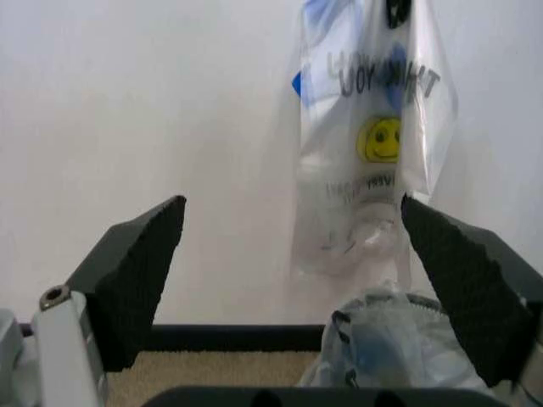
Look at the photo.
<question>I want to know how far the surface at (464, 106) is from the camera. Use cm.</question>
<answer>around 48.5 centimetres</answer>
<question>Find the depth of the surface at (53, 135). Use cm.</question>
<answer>around 43.9 centimetres</answer>
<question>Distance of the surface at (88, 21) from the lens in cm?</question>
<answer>around 39.8 centimetres</answer>
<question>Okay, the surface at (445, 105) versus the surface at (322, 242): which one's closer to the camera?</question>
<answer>the surface at (445, 105)</answer>
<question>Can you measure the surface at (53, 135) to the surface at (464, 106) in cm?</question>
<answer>around 69.8 centimetres</answer>
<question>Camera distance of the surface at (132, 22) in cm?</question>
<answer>around 40.2 centimetres</answer>
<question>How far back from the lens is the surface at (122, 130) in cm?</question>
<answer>around 44.5 centimetres</answer>
